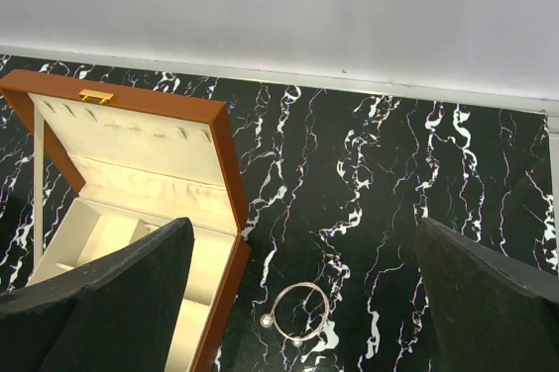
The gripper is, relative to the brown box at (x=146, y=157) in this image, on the right.
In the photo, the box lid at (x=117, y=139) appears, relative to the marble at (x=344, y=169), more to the left.
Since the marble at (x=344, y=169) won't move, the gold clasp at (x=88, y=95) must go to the right in the image to meet it.
